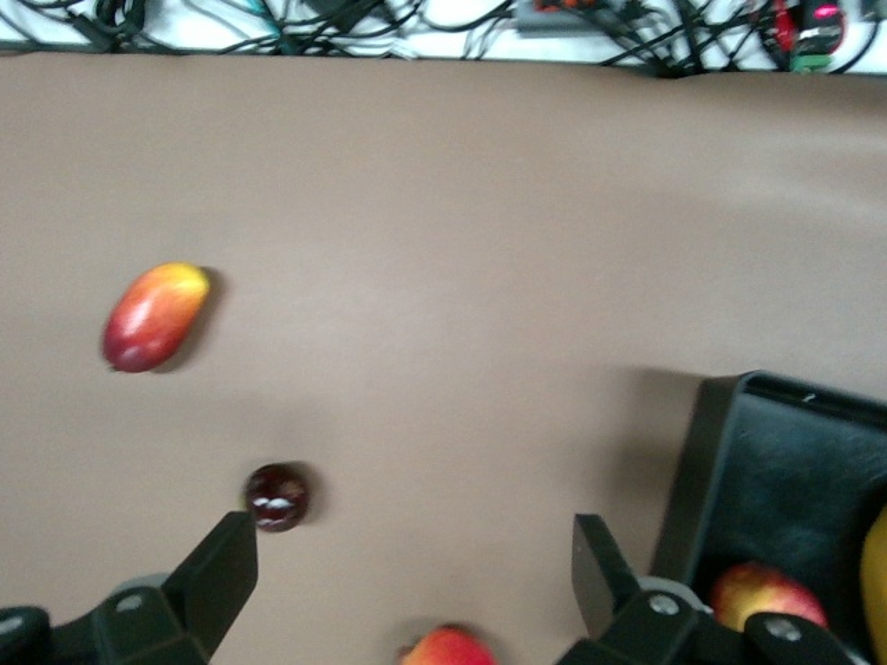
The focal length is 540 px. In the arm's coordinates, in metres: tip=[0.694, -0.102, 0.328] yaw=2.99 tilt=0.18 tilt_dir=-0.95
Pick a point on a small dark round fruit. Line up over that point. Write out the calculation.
Small dark round fruit: at (277, 495)
Where the gripper would land: (484, 421)
Offset right in the picture ≈ -0.177 m
Offset up in the picture ≈ -0.059 m
Picture right, in the arm's axes = (cos(yaw), sin(yaw)) = (cos(2.99), sin(2.99)) = (-0.989, 0.151)
Picture up, in the arm's axes = (-sin(yaw), cos(yaw)) = (-0.151, -0.989)
Move = offset right * picture right + offset up * picture up = -0.177 * (-0.989, 0.151) + (-0.059) * (-0.151, -0.989) = (0.184, 0.032) m
New position = tip + move = (0.694, -0.102) + (0.184, 0.032) = (0.878, -0.070) m
Distance to move = sqrt(0.184^2 + 0.032^2) = 0.187 m
Lined up before moving (within 0.02 m)? 0.187 >= 0.02, so no
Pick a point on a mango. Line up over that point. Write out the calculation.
Mango: at (151, 316)
Where the gripper would land: (484, 421)
Offset right in the picture ≈ -0.293 m
Offset up in the picture ≈ 0.099 m
Picture right, in the arm's axes = (cos(yaw), sin(yaw)) = (cos(2.99), sin(2.99)) = (-0.989, 0.151)
Picture up, in the arm's axes = (-sin(yaw), cos(yaw)) = (-0.151, -0.989)
Move = offset right * picture right + offset up * picture up = -0.293 * (-0.989, 0.151) + 0.099 * (-0.151, -0.989) = (0.275, -0.142) m
New position = tip + move = (0.694, -0.102) + (0.275, -0.142) = (0.969, -0.244) m
Distance to move = sqrt(0.275^2 + (-0.142)^2) = 0.309 m
Lined up before moving (within 0.02 m)? 0.309 >= 0.02, so no
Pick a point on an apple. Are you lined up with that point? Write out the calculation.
Apple: at (765, 595)
Where the gripper would land: (484, 421)
Offset right in the picture ≈ 0.211 m
Offset up in the picture ≈ -0.123 m
Picture right, in the arm's axes = (cos(yaw), sin(yaw)) = (cos(2.99), sin(2.99)) = (-0.989, 0.151)
Picture up, in the arm's axes = (-sin(yaw), cos(yaw)) = (-0.151, -0.989)
Move = offset right * picture right + offset up * picture up = 0.211 * (-0.989, 0.151) + (-0.123) * (-0.151, -0.989) = (-0.190, 0.154) m
New position = tip + move = (0.694, -0.102) + (-0.190, 0.154) = (0.504, 0.052) m
Distance to move = sqrt((-0.190)^2 + 0.154^2) = 0.245 m
Lined up (within 0.02 m)? 0.245 >= 0.02, so no
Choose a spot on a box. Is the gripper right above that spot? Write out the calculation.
Box: at (792, 470)
Where the gripper would land: (484, 421)
Offset right in the picture ≈ 0.260 m
Offset up in the picture ≈ -0.042 m
Picture right, in the arm's axes = (cos(yaw), sin(yaw)) = (cos(2.99), sin(2.99)) = (-0.989, 0.151)
Picture up, in the arm's axes = (-sin(yaw), cos(yaw)) = (-0.151, -0.989)
Move = offset right * picture right + offset up * picture up = 0.260 * (-0.989, 0.151) + (-0.042) * (-0.151, -0.989) = (-0.251, 0.081) m
New position = tip + move = (0.694, -0.102) + (-0.251, 0.081) = (0.443, -0.021) m
Distance to move = sqrt((-0.251)^2 + 0.081^2) = 0.264 m
Lined up (within 0.02 m)? 0.264 >= 0.02, so no
